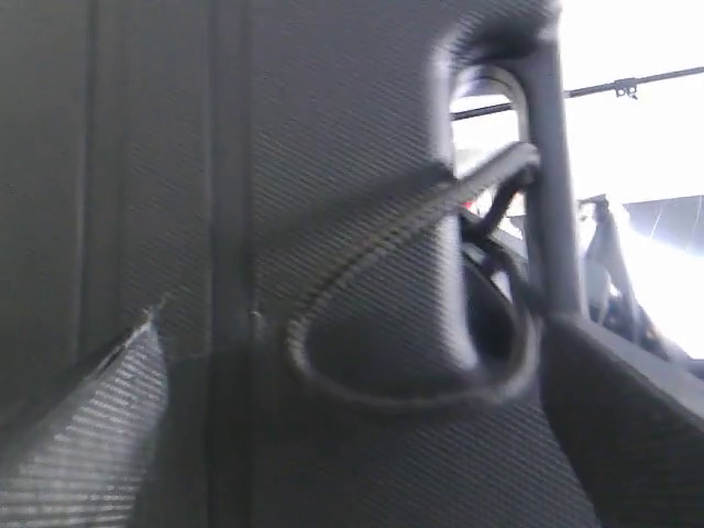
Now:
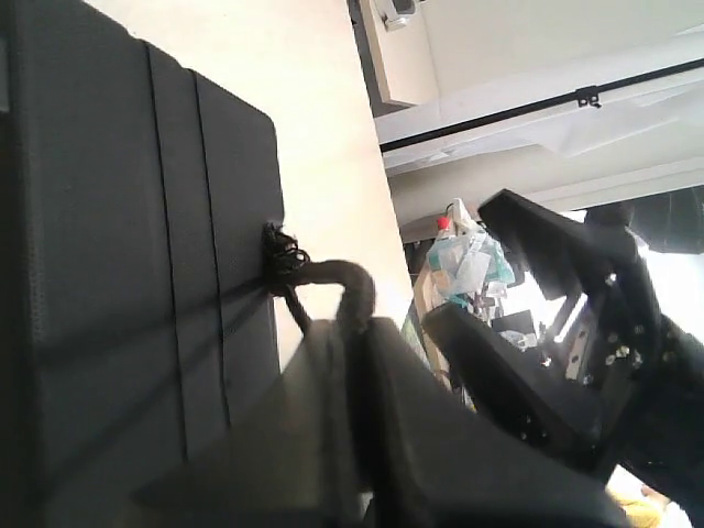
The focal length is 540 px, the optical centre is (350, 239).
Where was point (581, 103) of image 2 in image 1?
[619, 94]
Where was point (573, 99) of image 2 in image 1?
[610, 89]
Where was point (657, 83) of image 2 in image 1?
[697, 79]
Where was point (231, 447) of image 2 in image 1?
on the gripper
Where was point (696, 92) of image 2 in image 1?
out of view
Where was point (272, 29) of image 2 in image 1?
out of view
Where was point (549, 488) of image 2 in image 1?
on the gripper
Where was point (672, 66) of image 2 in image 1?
out of view
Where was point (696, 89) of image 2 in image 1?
out of view
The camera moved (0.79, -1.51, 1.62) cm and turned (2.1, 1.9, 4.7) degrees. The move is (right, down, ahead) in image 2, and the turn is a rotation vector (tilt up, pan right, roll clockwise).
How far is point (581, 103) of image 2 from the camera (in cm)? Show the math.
Same point in image 1: (619, 94)
Lens distortion: small
Without the rotation = (619, 94) rotated by (-2.1, -1.9, -4.7) degrees = (583, 97)
Parallax in y = 97 - 103 = -6 px, too small to triangulate
Depth: about 108.4 cm
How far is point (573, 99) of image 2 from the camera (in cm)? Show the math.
Same point in image 1: (610, 89)
Lens distortion: small
Without the rotation = (610, 89) rotated by (-2.1, -1.9, -4.7) degrees = (574, 93)
Parallax in y = 93 - 99 = -6 px, too small to triangulate
Depth: about 108.6 cm
